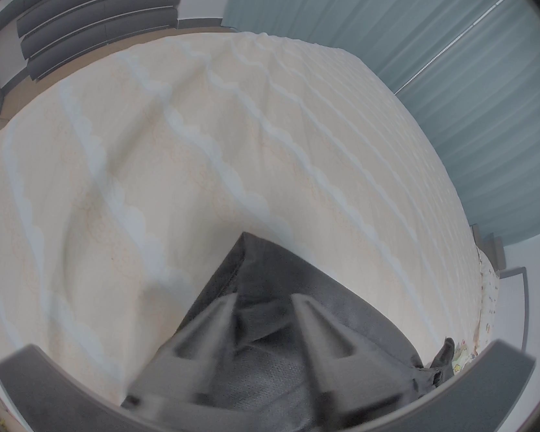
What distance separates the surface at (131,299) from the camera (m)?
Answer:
0.073
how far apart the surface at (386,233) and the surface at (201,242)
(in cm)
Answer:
20.5
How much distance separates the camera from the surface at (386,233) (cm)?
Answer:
18.4
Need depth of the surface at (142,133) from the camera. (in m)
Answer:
0.101
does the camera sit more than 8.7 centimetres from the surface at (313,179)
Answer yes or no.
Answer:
yes
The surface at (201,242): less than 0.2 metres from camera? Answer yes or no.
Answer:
yes
